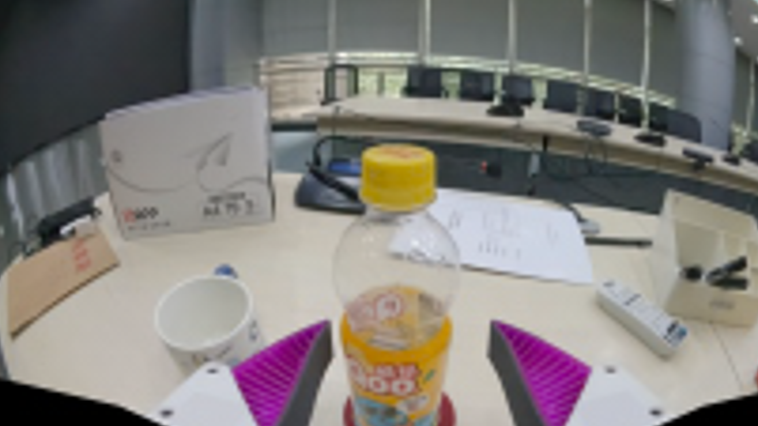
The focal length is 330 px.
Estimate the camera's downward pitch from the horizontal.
25°

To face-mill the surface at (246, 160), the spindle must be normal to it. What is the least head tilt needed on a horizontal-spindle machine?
2°

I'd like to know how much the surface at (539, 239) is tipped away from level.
4°

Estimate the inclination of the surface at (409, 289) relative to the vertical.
21°

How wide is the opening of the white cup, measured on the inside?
3.5 inches

